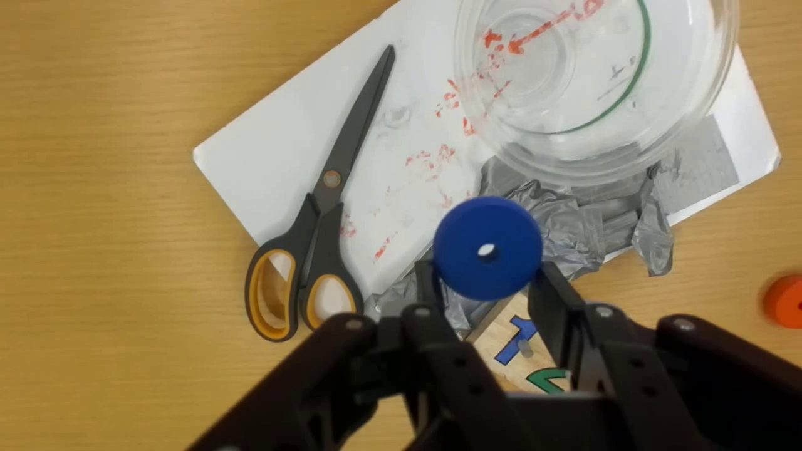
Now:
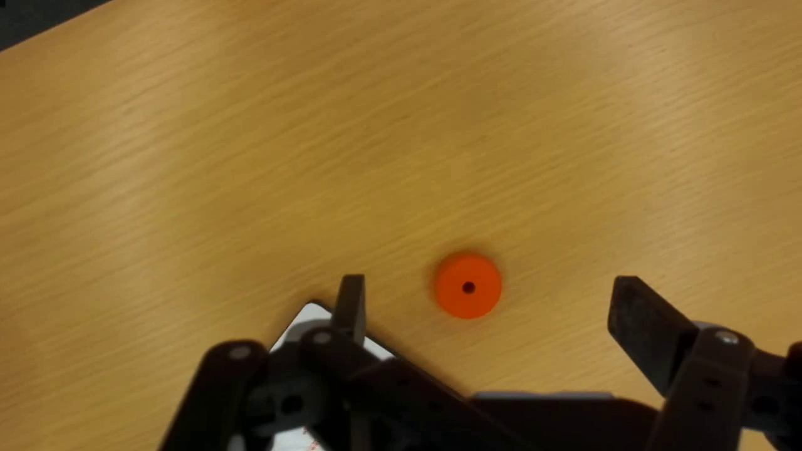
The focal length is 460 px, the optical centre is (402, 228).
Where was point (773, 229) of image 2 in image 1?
out of view
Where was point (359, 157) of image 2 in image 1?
out of view
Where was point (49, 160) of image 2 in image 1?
out of view
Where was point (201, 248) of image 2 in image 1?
out of view
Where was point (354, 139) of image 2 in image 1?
out of view
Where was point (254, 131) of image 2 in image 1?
out of view
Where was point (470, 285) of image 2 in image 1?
out of view
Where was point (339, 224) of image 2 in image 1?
out of view
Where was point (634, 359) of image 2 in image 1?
on the gripper
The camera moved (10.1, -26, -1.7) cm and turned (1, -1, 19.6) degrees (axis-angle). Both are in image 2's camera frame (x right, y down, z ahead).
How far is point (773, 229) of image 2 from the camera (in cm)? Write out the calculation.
Match in image 1: out of view, so can't triangulate
Estimated depth: about 25.9 cm
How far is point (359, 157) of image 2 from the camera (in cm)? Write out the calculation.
Match in image 1: out of view, so can't triangulate
Estimated depth: about 23.8 cm
